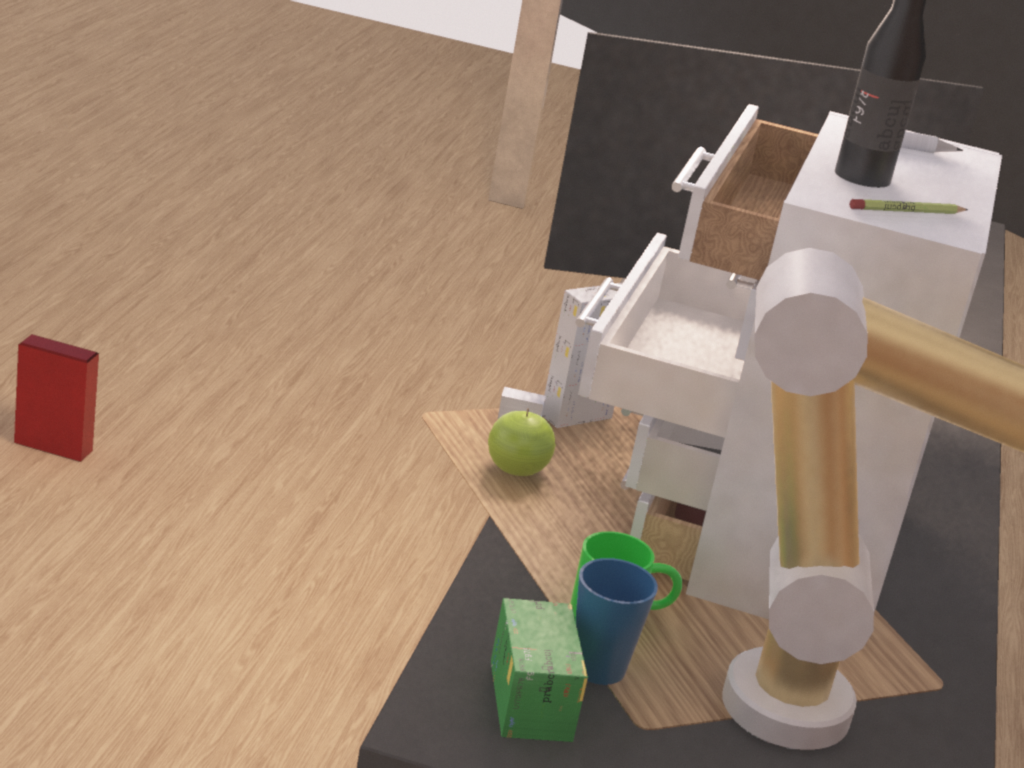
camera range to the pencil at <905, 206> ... 1.8m
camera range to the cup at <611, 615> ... 1.7m
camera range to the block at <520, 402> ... 2.2m
